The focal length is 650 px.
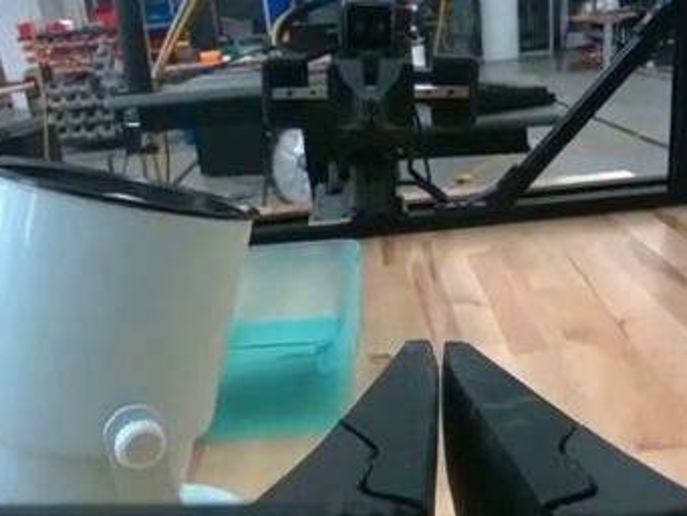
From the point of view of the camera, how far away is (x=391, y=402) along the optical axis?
8.1 centimetres

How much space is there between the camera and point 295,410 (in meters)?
0.451

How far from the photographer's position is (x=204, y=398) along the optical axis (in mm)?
258

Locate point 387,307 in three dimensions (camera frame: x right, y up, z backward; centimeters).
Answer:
(4.1, -4.4, -58.8)

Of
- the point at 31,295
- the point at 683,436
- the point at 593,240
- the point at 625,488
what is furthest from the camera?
the point at 593,240

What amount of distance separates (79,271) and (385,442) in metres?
0.180

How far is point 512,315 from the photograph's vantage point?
21.75 inches

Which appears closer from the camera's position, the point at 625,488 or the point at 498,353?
the point at 625,488

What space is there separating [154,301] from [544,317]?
0.392m

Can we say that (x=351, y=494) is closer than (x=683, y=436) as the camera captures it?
Yes

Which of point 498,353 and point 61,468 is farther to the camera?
point 498,353

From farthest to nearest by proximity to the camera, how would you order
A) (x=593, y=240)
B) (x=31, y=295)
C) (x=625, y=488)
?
(x=593, y=240)
(x=31, y=295)
(x=625, y=488)

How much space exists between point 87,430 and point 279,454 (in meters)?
0.204

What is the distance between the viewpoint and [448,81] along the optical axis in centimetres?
57.2

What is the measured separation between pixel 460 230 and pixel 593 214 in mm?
165

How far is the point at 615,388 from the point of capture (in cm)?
44.3

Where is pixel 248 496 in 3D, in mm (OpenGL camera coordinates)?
(-55, -139, -384)

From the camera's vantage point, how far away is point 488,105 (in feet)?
2.059

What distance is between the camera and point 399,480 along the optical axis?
61mm

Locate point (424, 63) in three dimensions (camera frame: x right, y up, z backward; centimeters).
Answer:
(7.4, 17.7, -59.1)

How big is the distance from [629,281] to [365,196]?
11.93 inches

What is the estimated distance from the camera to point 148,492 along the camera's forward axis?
9.46 inches

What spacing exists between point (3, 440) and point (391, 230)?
1.883ft
